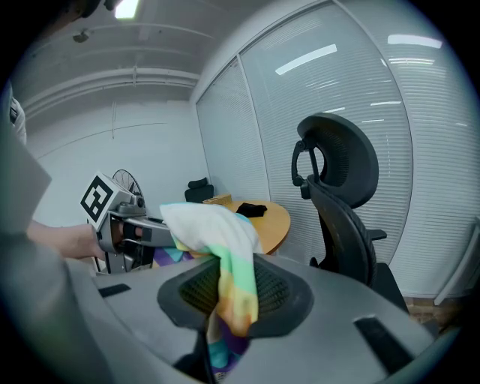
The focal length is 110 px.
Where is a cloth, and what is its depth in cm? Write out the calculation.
Position in the image: (247, 210)
Endpoints: (238, 208), (263, 212)
Span in pixels = √((263 - 238)² + (212 - 208)²) = 25 px
True span ≈ 18.3 cm
Depth = focal length · true span / span in pixels = 110 · 18.3 / 25 = 80.5 cm
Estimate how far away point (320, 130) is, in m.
0.172
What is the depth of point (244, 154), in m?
1.130
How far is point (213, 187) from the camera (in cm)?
175.4
